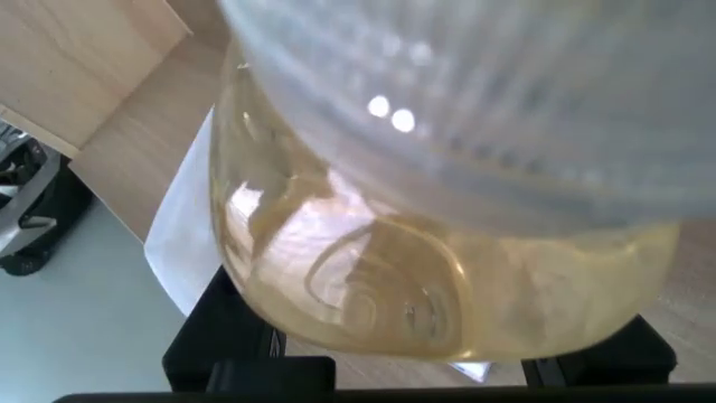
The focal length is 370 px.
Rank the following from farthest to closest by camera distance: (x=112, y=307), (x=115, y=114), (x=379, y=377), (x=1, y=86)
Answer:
(x=112, y=307), (x=115, y=114), (x=1, y=86), (x=379, y=377)

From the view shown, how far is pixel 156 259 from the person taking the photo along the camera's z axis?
0.362m

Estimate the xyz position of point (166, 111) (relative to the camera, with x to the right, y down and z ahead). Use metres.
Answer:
(-0.337, -0.155, 0.636)

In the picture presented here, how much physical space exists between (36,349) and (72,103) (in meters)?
1.219

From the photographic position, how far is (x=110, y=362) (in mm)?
1220

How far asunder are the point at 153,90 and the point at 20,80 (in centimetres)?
18.5

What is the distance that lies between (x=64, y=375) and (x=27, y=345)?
24.9 cm

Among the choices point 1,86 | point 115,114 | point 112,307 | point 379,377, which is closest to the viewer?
point 379,377

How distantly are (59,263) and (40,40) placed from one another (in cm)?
130.6

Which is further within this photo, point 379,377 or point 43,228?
point 43,228

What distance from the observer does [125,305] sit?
4.309ft

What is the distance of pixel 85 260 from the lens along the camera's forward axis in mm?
1466

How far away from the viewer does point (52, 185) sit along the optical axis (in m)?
1.427

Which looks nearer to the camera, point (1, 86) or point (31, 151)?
point (1, 86)

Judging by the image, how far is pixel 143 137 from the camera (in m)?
0.620

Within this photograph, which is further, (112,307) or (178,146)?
(112,307)

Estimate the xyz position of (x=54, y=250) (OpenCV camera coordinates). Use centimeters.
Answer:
(-130.0, 21.6, 154.3)

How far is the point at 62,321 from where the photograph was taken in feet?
4.426

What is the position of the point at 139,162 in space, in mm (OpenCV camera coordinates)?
(-356, -60, 590)

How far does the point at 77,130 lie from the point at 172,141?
0.203 m

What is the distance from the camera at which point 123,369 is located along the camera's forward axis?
3.910 feet

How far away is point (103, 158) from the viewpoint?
625mm

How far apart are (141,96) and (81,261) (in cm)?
115.5
